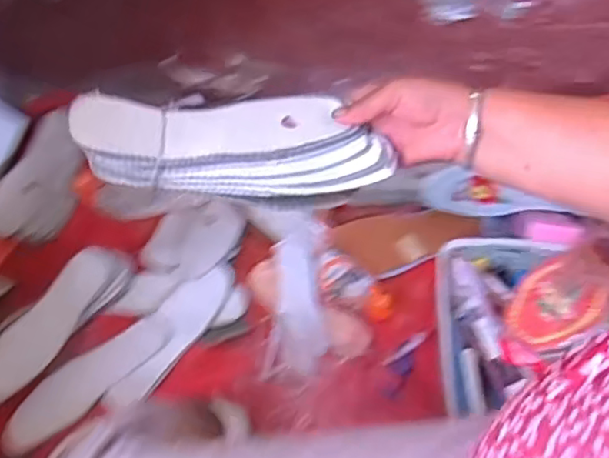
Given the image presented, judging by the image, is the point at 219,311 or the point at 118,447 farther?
the point at 219,311

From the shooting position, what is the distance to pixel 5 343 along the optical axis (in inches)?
30.83

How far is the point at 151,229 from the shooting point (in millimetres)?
905

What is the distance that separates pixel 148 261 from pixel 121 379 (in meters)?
0.167

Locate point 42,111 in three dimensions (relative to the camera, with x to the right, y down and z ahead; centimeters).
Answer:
(-44.7, -20.0, 100.3)

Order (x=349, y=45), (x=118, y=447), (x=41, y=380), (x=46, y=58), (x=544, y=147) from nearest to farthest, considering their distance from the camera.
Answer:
(x=118, y=447), (x=544, y=147), (x=41, y=380), (x=349, y=45), (x=46, y=58)

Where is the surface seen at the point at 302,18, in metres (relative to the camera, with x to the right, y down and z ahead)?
(-0.003, -0.300, 0.857)

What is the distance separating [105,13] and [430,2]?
0.477 m

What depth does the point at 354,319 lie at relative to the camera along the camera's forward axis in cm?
85.9

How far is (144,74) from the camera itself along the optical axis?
39.08 inches

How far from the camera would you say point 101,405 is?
0.798 metres

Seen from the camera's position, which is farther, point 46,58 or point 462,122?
point 46,58

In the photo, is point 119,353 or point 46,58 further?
point 46,58

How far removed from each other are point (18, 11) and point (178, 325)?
0.541 m

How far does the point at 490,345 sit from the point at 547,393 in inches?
19.37

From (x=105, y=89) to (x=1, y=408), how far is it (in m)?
0.518

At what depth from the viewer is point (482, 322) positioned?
2.543 feet

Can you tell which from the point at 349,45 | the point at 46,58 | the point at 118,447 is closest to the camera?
the point at 118,447

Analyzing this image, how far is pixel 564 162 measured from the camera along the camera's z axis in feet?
1.513

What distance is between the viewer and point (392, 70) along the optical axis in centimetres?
91.5

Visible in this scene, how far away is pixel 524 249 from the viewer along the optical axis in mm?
839

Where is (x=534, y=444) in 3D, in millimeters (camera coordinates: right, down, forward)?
(94, 88, 268)

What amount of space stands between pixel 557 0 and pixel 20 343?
32.24 inches
